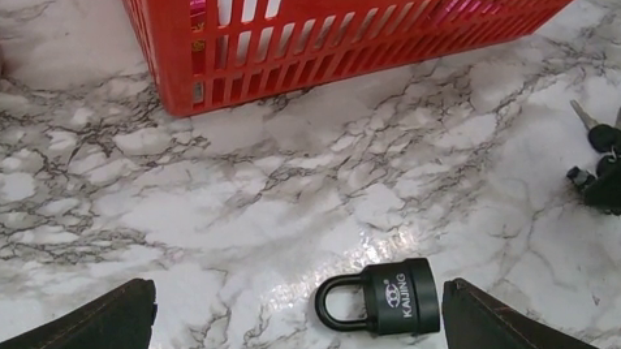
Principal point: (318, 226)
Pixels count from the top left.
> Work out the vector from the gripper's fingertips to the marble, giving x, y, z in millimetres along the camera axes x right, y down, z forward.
[-166, -44, 207]
